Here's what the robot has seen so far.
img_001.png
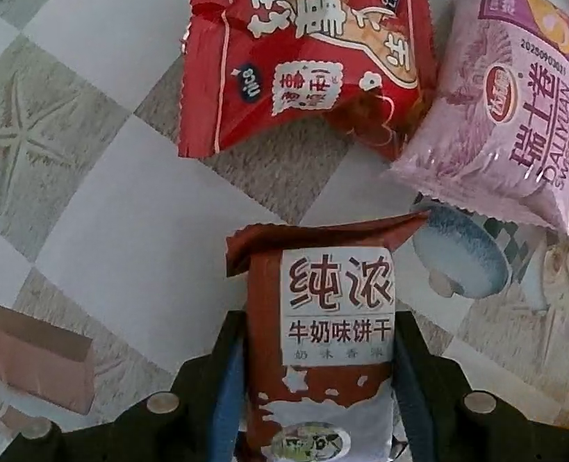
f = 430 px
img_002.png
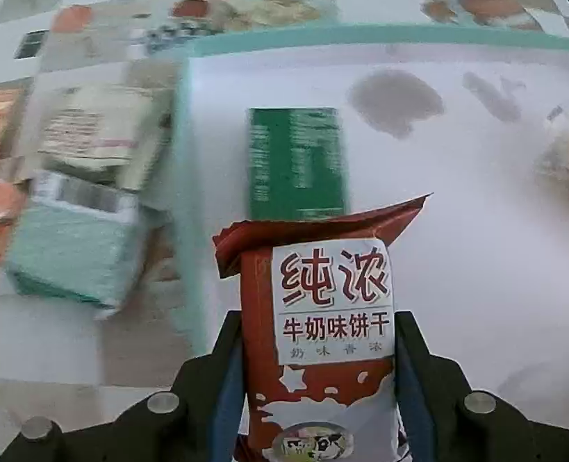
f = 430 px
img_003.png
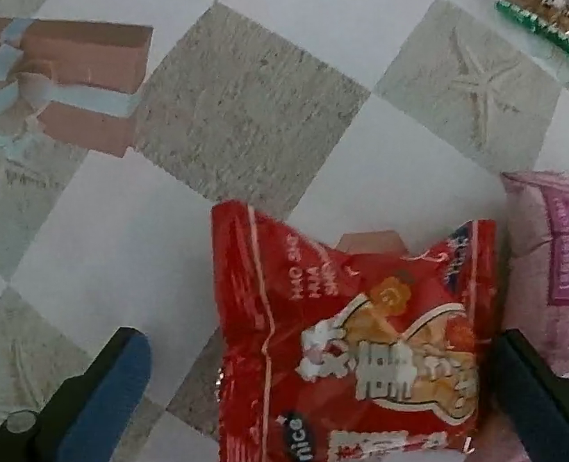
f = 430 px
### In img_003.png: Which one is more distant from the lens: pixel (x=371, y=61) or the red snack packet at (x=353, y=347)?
Pixel (x=371, y=61).

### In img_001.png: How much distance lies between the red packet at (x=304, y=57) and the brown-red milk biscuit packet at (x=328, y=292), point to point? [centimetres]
5.9 centimeters.

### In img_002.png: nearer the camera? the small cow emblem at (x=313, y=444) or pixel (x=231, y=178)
The small cow emblem at (x=313, y=444).

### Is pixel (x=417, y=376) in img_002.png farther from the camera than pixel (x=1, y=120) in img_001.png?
Nope.

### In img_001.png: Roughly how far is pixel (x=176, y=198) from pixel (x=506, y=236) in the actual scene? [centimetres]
11.6 centimeters.

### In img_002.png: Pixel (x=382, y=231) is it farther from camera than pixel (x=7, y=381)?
Nope.

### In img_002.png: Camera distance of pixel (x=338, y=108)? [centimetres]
22.3 centimeters.

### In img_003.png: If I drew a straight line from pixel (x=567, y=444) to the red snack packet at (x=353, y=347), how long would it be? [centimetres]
5.1 centimeters.

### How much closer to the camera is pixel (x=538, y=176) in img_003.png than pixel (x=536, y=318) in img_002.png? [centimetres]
6.9 centimeters.

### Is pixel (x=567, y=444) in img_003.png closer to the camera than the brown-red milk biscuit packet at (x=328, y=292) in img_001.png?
Yep.

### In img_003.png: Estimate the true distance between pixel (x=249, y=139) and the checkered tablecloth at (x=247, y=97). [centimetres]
1.5 centimeters.

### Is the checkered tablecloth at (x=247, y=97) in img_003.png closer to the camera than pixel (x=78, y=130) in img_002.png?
Yep.

